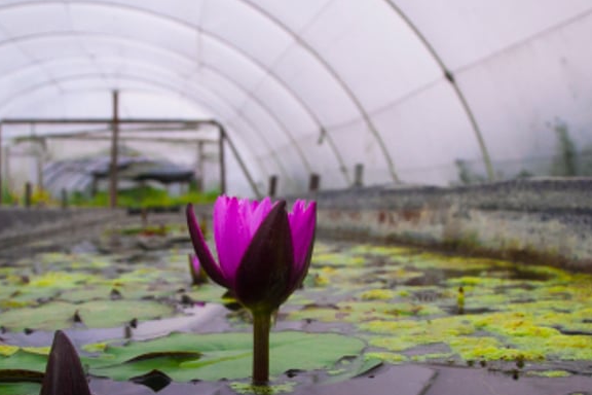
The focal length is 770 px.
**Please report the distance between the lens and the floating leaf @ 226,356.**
58.6cm

